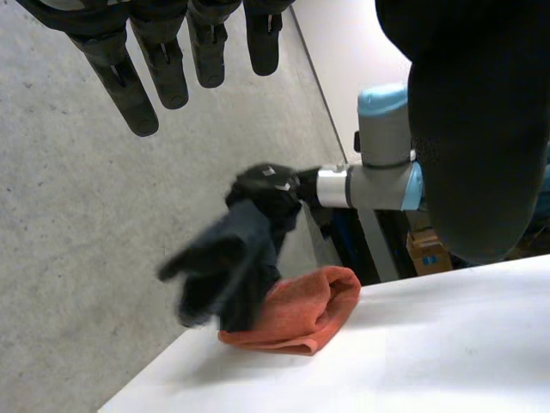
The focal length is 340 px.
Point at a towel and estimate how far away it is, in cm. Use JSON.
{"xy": [304, 310], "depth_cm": 56.8}
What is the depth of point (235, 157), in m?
1.32
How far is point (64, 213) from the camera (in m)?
0.69
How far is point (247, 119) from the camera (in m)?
1.48
